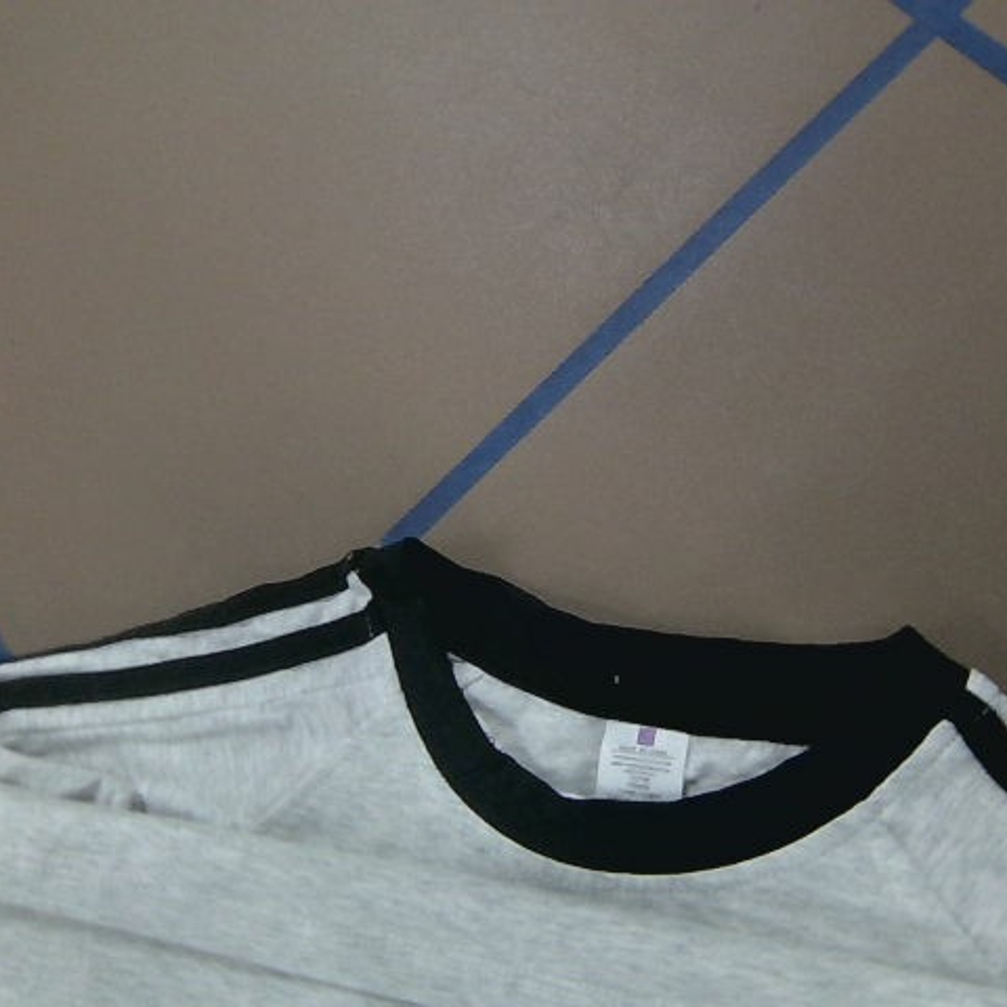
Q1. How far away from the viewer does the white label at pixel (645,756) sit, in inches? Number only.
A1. 11.5

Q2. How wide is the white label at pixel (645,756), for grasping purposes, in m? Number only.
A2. 0.025

